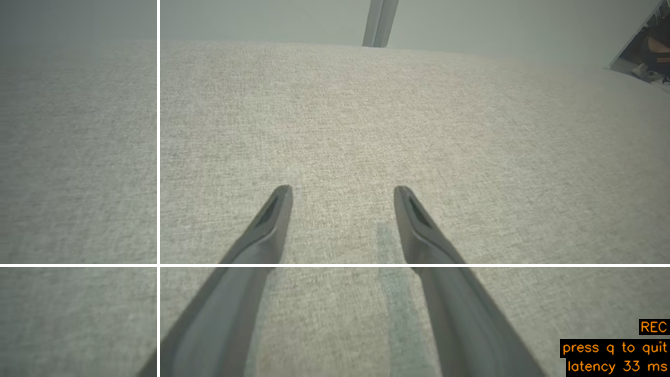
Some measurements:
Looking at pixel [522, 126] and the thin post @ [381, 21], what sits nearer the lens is pixel [522, 126].
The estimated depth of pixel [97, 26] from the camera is 43.3 cm.
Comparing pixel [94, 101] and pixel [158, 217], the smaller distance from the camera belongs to pixel [158, 217].
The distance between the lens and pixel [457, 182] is 14.2 cm.
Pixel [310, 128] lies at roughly 15.7 cm from the camera.
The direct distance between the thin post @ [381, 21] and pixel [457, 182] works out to 57.6 cm.
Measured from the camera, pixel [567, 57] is 80.8 cm away.
